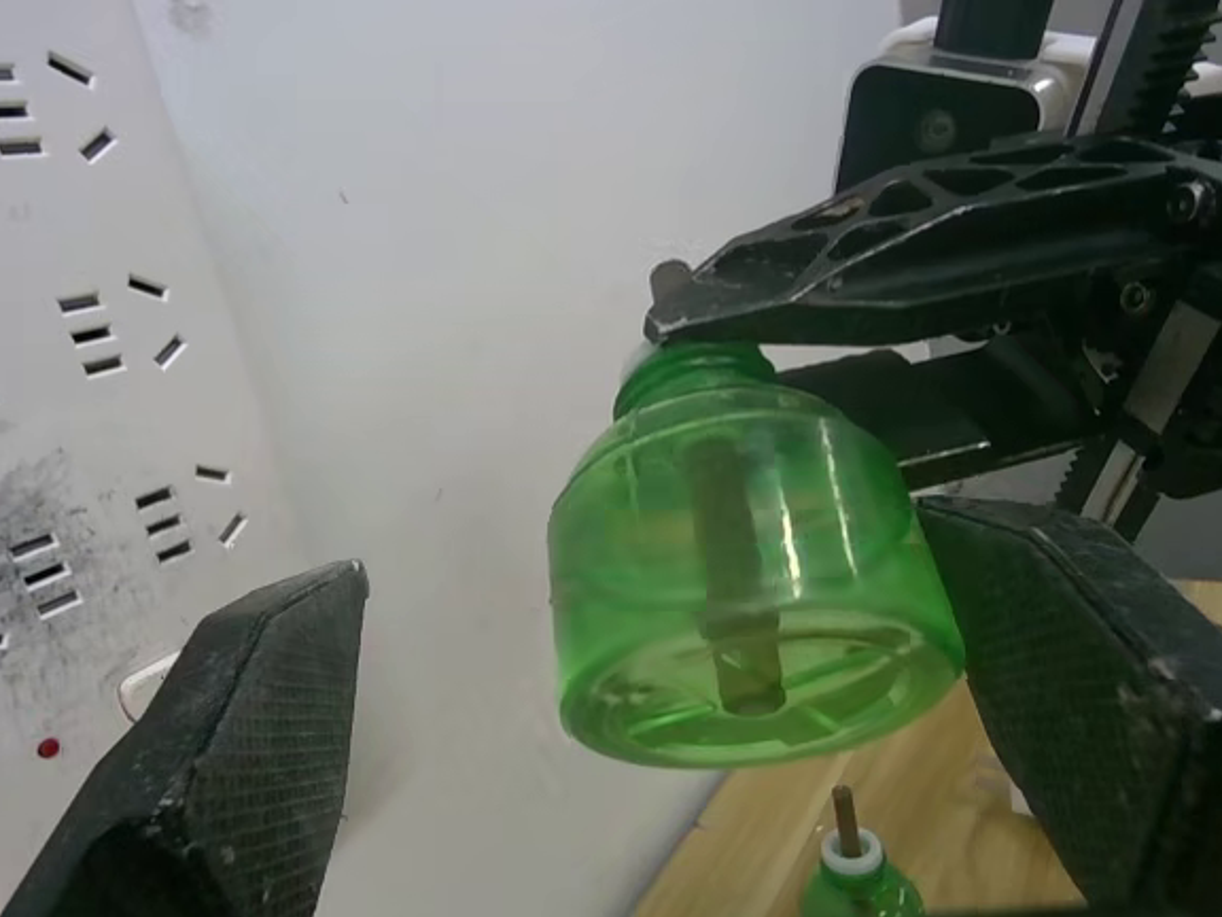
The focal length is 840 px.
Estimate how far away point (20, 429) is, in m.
0.159
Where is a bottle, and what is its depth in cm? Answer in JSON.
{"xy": [752, 614], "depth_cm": 8.4}
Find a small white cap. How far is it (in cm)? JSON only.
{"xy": [864, 864], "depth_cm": 31.3}
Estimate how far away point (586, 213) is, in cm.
34.0
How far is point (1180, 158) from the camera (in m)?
0.106
